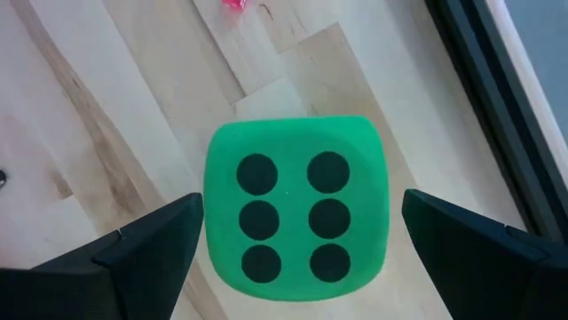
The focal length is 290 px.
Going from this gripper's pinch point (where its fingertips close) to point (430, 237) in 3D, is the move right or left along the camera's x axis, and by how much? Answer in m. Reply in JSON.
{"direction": "right", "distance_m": 0.036}

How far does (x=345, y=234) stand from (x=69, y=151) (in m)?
0.200

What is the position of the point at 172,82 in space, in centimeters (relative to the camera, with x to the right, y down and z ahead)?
(-7.4, -5.2, 19.5)

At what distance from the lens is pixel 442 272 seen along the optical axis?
85mm

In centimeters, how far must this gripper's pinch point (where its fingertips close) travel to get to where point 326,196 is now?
1.2

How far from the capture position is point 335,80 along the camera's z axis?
18.8 cm

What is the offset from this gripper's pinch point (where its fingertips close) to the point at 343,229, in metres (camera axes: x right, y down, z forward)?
(0.015, 0.010, 0.009)

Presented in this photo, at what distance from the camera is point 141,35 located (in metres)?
0.192

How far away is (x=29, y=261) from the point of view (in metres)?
0.216

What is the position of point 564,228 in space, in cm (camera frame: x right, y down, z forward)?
(17.4, 4.3, 17.6)

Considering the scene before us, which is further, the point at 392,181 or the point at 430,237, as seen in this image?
the point at 392,181

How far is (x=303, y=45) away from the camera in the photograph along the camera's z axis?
0.187 meters

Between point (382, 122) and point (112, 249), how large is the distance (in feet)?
0.553

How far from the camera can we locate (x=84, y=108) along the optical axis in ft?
0.656

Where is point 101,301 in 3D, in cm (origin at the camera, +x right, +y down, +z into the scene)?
(-3.5, 2.7, 5.5)

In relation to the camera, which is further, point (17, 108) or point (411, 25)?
point (17, 108)

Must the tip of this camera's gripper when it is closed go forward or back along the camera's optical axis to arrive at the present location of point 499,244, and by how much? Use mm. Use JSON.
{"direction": "back", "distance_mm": 44}

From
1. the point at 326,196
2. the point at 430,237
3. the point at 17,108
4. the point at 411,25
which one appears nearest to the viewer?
the point at 430,237

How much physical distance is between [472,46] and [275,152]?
0.450 feet

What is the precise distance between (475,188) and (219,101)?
0.590 ft

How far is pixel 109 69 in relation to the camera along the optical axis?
196mm

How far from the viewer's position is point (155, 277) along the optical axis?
7.4 centimetres

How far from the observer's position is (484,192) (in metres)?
0.190

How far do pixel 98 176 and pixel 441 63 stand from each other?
245 mm

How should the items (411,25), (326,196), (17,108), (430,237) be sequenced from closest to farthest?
1. (430,237)
2. (326,196)
3. (411,25)
4. (17,108)

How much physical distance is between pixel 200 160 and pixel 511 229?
17.2cm

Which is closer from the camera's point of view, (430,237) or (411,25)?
(430,237)
